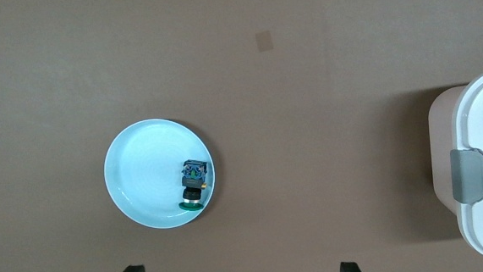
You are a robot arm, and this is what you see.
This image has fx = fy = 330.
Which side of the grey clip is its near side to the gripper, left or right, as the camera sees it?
left

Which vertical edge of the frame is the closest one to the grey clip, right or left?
right

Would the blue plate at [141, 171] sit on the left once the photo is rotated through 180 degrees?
no

